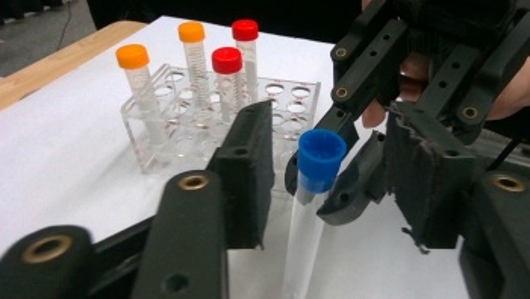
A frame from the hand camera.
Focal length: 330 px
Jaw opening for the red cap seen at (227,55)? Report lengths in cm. around 1.9 cm
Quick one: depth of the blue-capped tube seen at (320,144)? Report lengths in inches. around 4.6 in
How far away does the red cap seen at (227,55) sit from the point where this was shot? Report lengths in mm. around 228 mm
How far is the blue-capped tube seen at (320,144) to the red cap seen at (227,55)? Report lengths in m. around 0.135 m
